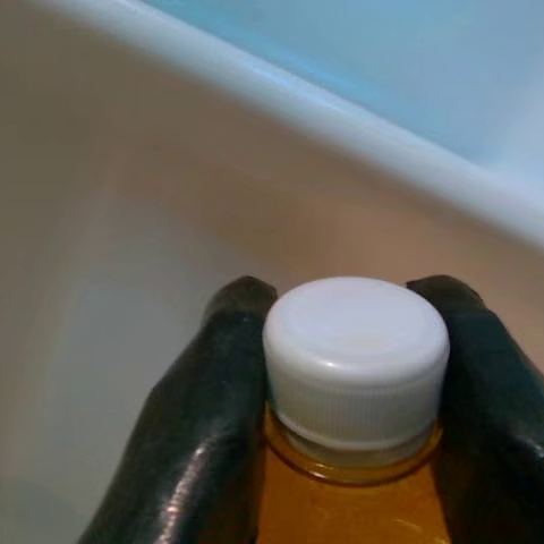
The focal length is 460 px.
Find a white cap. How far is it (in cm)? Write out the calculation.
Pixel: (356, 346)
Edge pixels: (266, 355), (443, 373)
Span in pixels = sqrt((443 - 266)^2 + (373 - 355)^2) = 178 px
Actual span: about 2.5 cm
Distance from the camera = focal length * actual span / span in pixels = 460 * 2.5 / 178 = 6.5 cm
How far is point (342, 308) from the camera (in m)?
0.069
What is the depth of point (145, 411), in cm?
6.1
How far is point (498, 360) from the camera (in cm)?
6.4
